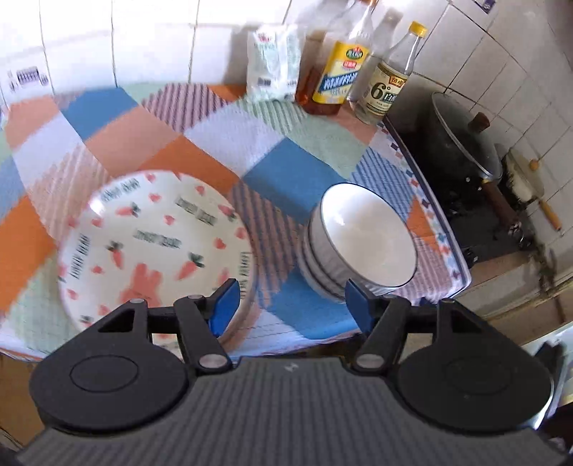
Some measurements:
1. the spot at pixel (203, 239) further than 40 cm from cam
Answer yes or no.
No
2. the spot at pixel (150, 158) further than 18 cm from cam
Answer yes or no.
Yes
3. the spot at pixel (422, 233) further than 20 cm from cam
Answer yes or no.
Yes
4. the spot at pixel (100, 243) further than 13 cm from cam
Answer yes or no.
Yes
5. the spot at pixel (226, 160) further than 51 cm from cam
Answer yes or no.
No
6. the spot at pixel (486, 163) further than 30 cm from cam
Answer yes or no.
Yes
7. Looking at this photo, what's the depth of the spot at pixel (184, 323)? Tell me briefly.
Around 7.9 cm.
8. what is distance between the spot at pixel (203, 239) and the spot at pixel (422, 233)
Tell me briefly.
Close to 34.8 cm.
